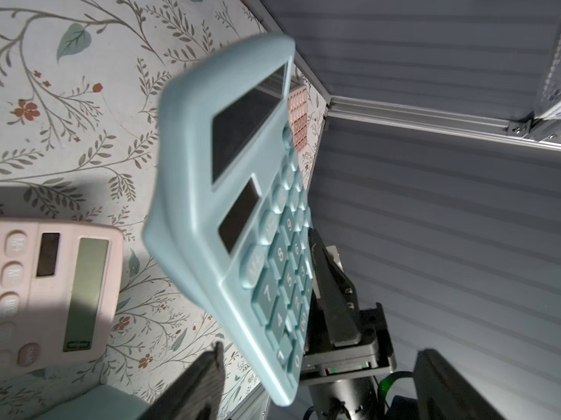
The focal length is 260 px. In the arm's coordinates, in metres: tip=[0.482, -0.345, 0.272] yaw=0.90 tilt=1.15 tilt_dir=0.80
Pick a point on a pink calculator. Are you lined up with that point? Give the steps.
Pink calculator: at (34, 272)
Spot straight below the gripper: (280, 345)
Gap right in the image ≈ -0.006 m
Gap up in the image ≈ -0.041 m (as if seen from straight overhead; perspective puts the point's pixel above the landing spot)
Image right, in the arm's axes = (cos(yaw), sin(yaw)) = (cos(0.90), sin(0.90)) = (0.622, 0.783)
Image up, in the arm's axes = (-sin(yaw), cos(yaw)) = (-0.783, 0.622)
Move = gap right × image right + gap up × image up = -0.006 × (0.622, 0.783) + (-0.041) × (-0.783, 0.622) = (0.028, -0.030) m
Goal = tip + move = (0.482, -0.345) + (0.028, -0.030) = (0.510, -0.375) m
Distance to move = √(0.028² + (-0.030)²) = 0.041 m
Lined up (within 0.02 m)? 0.041 ≥ 0.02, so no
